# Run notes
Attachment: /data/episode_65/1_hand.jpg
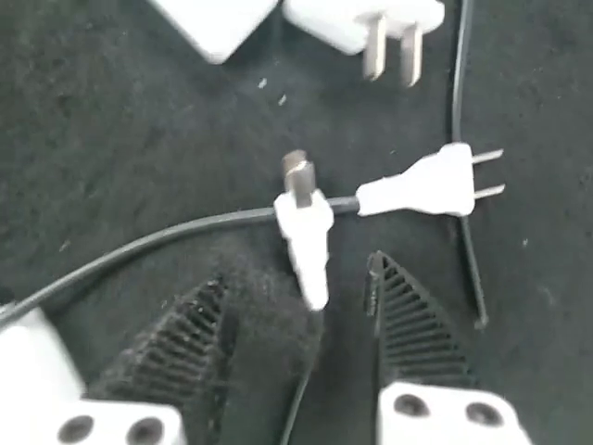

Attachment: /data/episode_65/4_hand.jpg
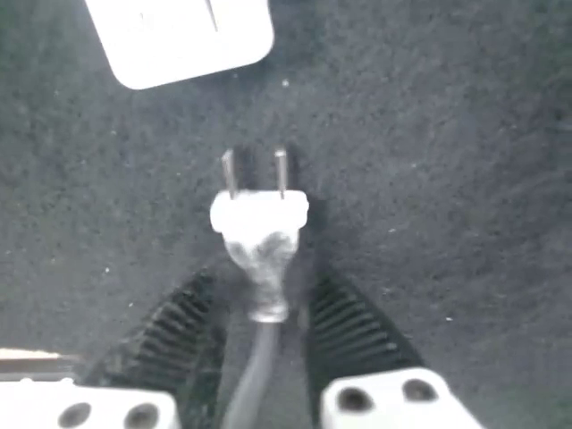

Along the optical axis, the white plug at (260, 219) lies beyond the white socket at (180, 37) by 0.03m.
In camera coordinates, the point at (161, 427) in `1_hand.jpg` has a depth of 0.07m.
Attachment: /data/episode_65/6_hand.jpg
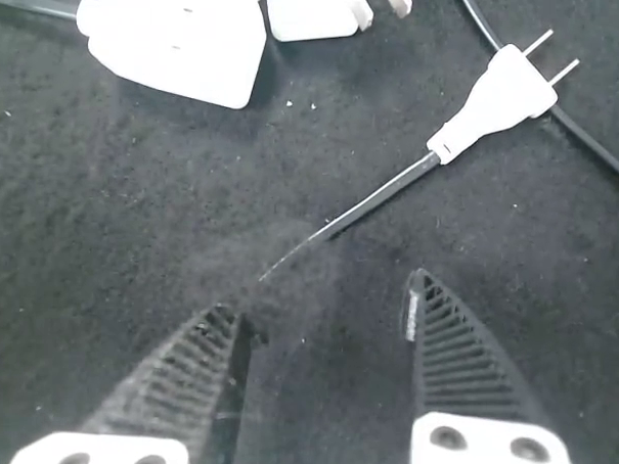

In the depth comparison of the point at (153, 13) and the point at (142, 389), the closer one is the point at (142, 389).
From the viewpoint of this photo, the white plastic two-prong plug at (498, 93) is 0.15m away.
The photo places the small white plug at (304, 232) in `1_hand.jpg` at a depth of 0.13m.
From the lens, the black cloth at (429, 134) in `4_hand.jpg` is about 0.10m away.
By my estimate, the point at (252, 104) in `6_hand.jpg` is 0.16m from the camera.
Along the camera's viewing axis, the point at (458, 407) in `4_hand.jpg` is 0.07m out.
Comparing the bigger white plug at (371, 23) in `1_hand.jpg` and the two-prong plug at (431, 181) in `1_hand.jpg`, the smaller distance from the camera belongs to the bigger white plug.
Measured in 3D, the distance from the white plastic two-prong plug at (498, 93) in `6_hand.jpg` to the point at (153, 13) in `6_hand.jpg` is 0.11m.
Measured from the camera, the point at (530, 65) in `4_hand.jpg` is 0.09m away.
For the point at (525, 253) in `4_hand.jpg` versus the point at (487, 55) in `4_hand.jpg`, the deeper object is the point at (525, 253) in `4_hand.jpg`.
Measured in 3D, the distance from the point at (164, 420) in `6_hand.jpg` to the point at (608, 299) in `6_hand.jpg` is 0.14m.
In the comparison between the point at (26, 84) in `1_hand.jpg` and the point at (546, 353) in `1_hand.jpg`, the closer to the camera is the point at (26, 84) in `1_hand.jpg`.
